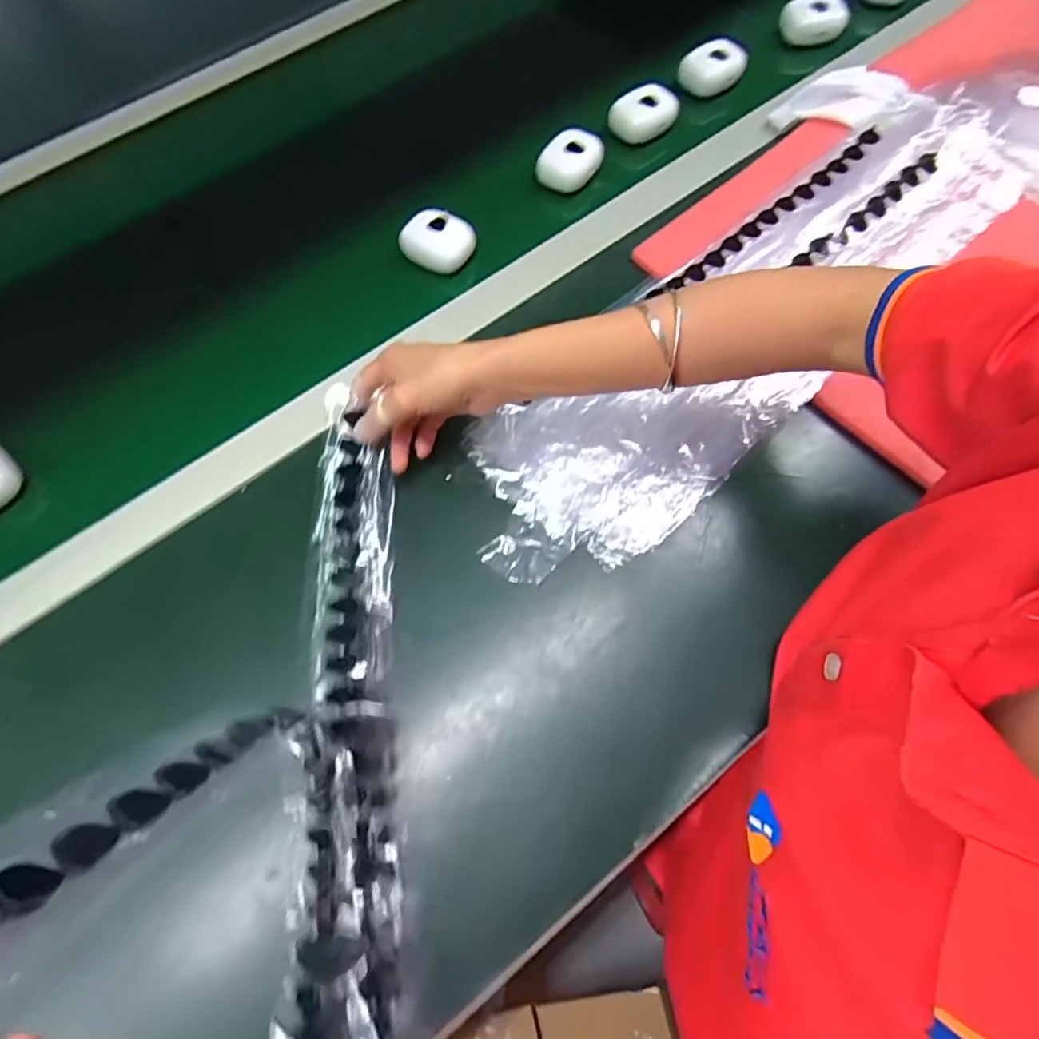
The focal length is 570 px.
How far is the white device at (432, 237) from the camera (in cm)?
48.5
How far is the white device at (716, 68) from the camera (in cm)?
55.5
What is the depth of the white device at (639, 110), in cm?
53.8
